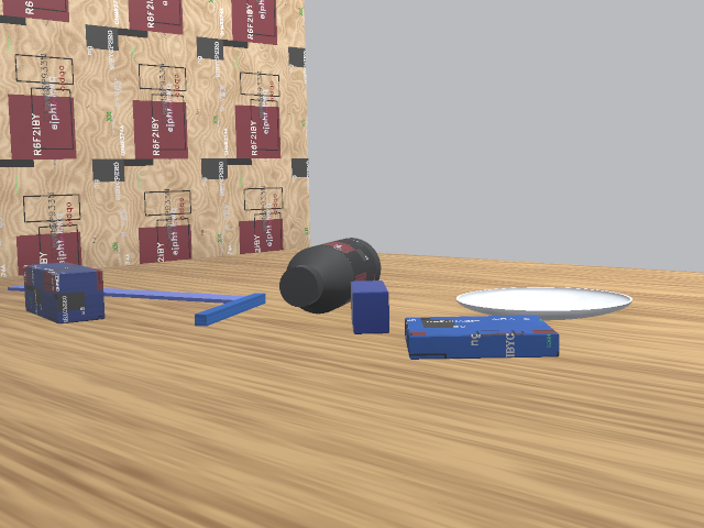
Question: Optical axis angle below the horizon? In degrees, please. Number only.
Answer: 6

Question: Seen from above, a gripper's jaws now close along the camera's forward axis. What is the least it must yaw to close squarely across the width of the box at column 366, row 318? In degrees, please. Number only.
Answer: 89

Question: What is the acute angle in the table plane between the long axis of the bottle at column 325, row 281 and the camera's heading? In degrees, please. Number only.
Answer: 17

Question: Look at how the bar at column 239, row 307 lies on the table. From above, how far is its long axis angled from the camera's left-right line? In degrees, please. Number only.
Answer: 74

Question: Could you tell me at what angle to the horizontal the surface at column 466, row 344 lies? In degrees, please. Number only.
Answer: 90

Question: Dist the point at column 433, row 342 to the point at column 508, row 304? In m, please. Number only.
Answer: 0.209

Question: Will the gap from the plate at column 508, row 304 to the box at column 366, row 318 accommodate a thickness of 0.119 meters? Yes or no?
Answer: no

